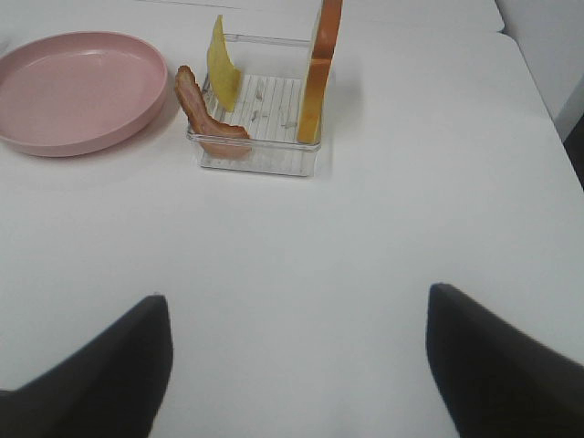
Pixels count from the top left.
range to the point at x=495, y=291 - 394 millimetres
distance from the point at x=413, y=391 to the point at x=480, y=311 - 267 millimetres
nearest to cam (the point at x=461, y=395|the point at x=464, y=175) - The point at x=461, y=395
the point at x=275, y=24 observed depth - 659 millimetres
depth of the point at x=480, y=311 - 101 millimetres
